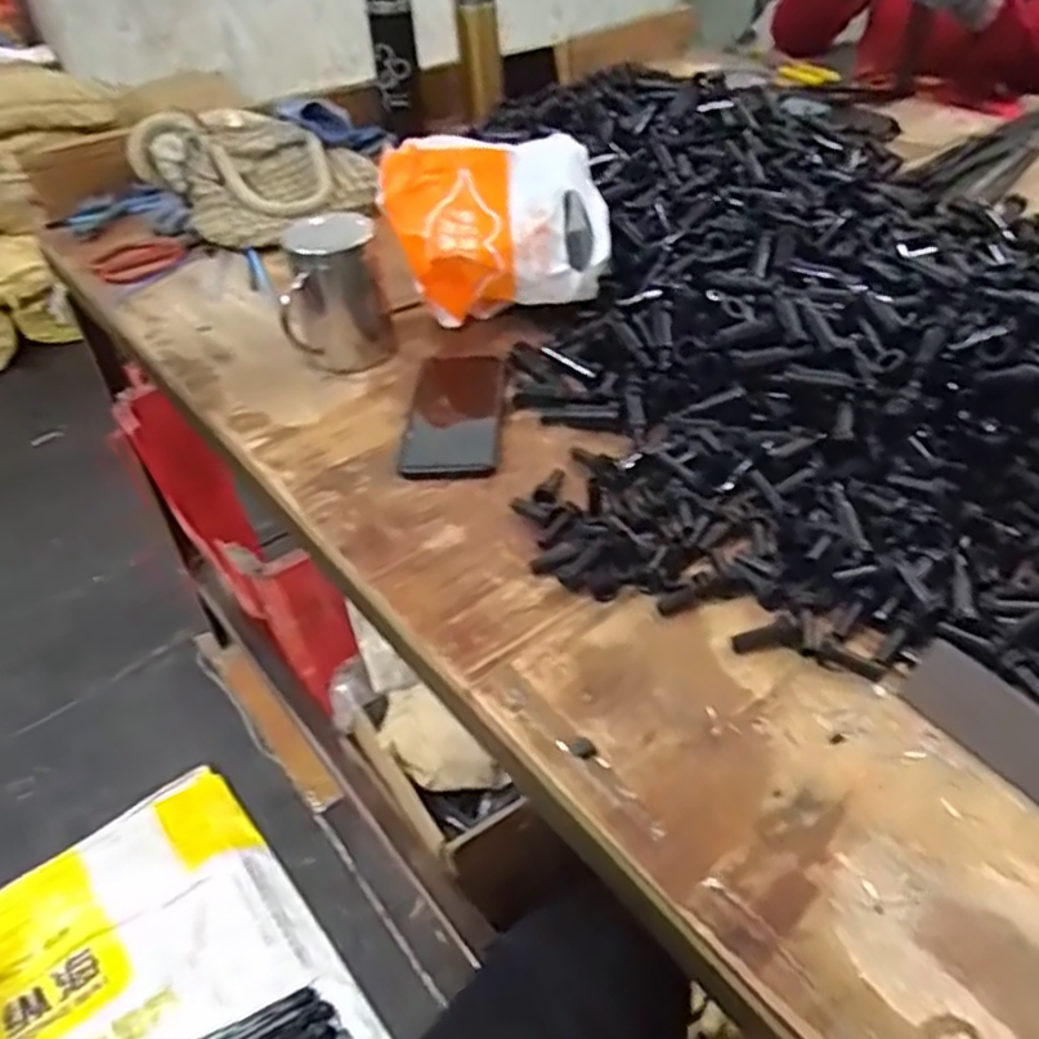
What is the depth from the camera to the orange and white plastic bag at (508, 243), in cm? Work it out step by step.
Opposite edges: (380, 209), (608, 209)
Physical size across the line of sight ≈ 20.9 cm
Size in the image = 608 − 380 = 228 px
Focal length ≈ 860 px
Distance from the camera = focal length × physical size ÷ size in the image = 860 × 20.9 ÷ 228 = 78.8 cm
